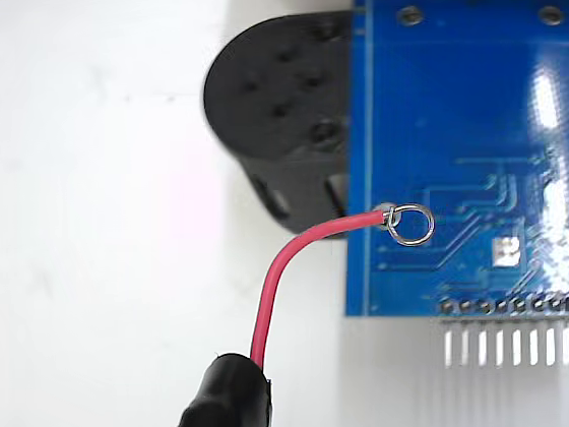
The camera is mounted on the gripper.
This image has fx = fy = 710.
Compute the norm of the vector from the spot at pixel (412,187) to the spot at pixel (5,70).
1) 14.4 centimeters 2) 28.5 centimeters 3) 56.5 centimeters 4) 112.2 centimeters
2) 28.5 centimeters
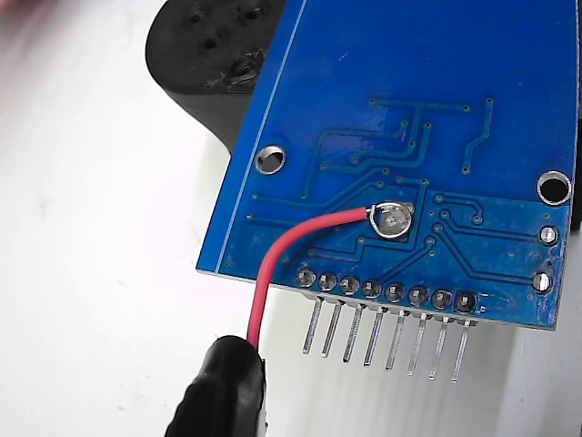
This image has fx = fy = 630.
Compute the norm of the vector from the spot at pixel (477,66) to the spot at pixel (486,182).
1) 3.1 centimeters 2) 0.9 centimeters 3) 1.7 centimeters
1) 3.1 centimeters
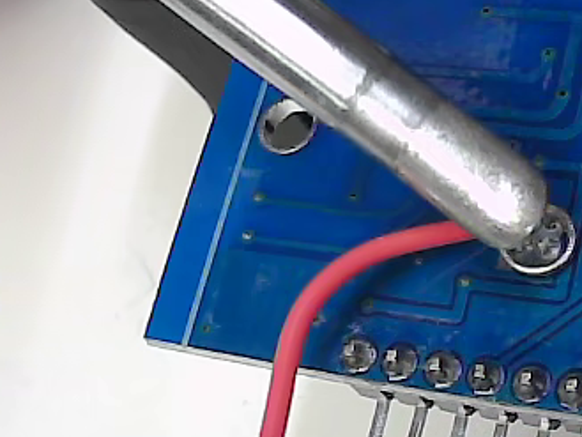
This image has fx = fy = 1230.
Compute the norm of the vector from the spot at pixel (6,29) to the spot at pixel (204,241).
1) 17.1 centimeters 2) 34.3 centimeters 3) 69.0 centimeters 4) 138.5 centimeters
1) 17.1 centimeters
